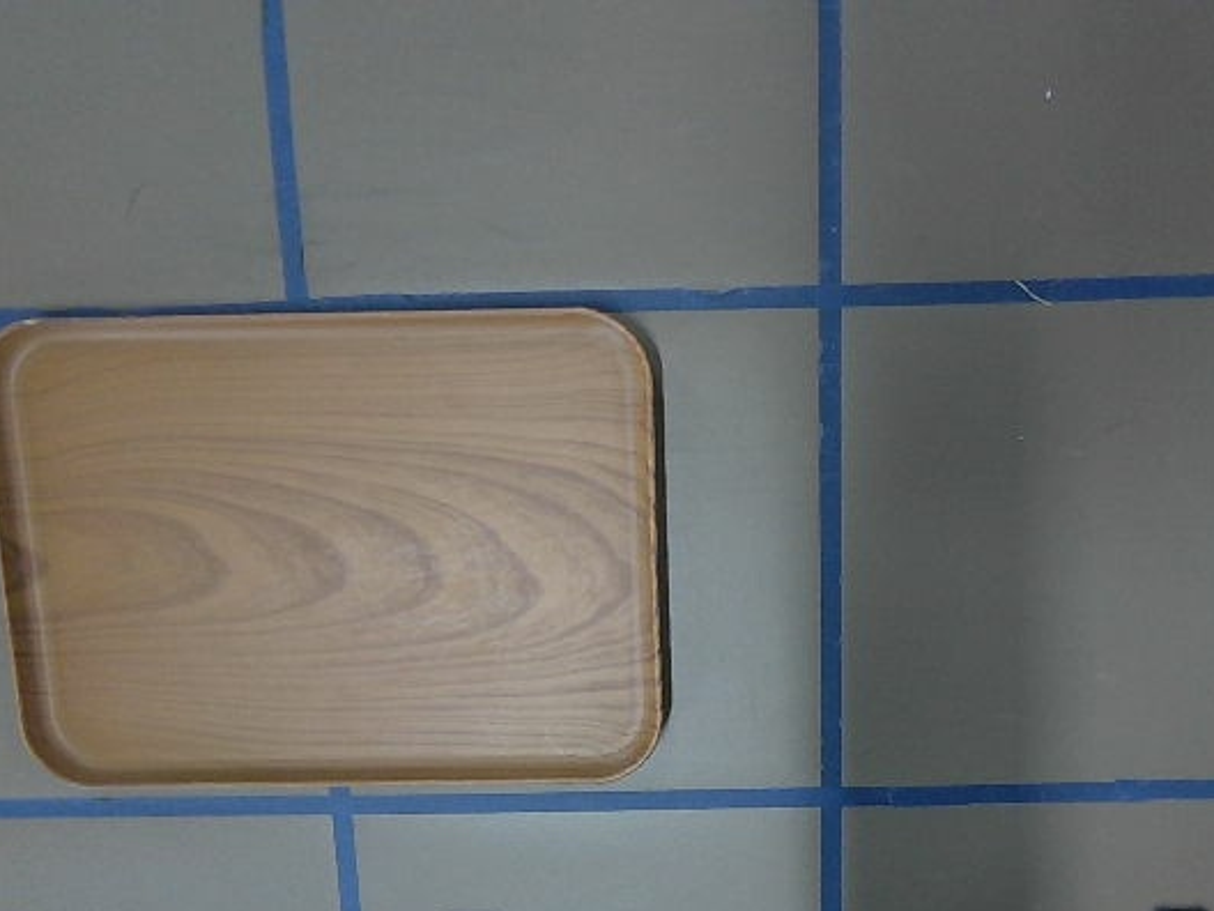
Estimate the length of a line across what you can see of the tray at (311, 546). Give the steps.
Real span: about 22.3 cm
Opposite edges: (324, 317), (332, 779)
Span in the image = sqrt((332 - 324)^2 + (779 - 317)^2) = 462 px
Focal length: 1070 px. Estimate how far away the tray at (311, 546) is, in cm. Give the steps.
Distance from the camera = focal length * real span / span in the image = 1070 * 22.3 / 462 = 51.6 cm
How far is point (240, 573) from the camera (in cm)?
50.8
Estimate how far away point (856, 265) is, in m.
0.48
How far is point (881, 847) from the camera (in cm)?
53.0
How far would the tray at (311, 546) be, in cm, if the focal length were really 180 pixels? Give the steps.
Distance from the camera = focal length * real span / span in the image = 180 * 22.3 / 462 = 8.7 cm
